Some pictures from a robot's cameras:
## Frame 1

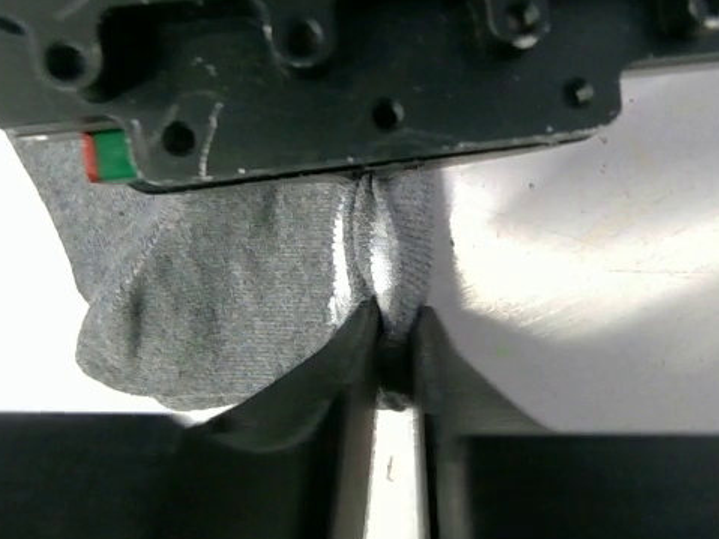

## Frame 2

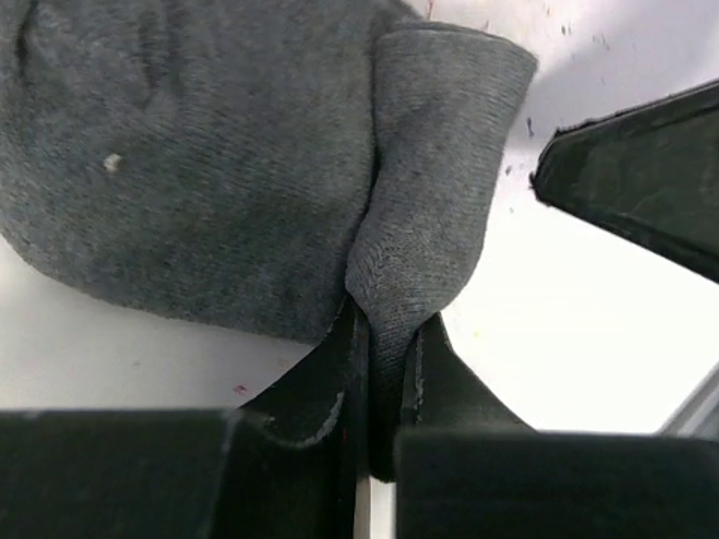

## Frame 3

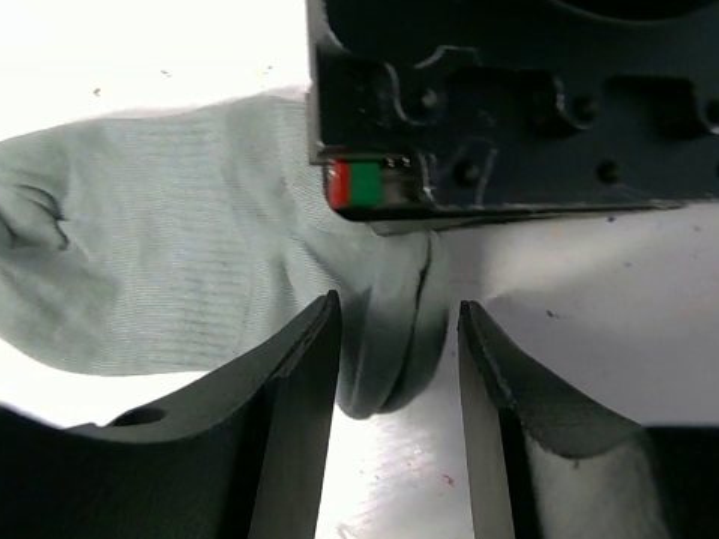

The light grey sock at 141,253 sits 8.8 cm from the gripper's fingertips.
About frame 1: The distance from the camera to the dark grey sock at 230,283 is 16.8 cm.
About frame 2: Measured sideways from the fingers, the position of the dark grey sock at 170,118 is 4.3 cm left.
